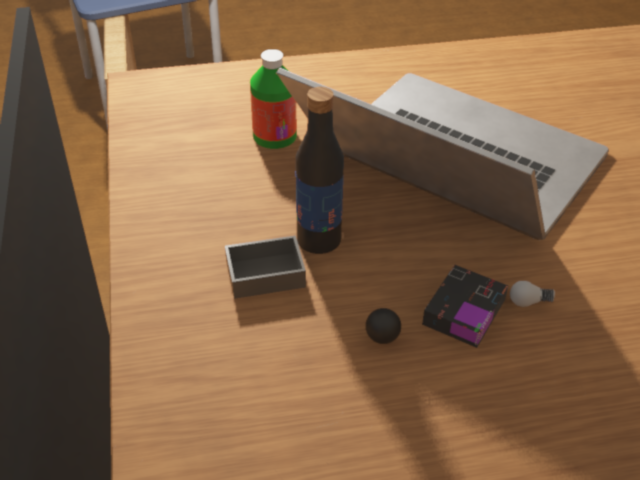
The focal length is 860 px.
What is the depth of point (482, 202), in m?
1.15
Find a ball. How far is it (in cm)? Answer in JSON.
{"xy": [383, 326], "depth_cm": 100.1}
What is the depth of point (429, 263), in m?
1.13
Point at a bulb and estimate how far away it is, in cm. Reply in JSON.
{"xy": [530, 294], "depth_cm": 105.4}
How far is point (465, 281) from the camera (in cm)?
106.7
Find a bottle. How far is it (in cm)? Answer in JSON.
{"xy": [319, 178], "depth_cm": 105.1}
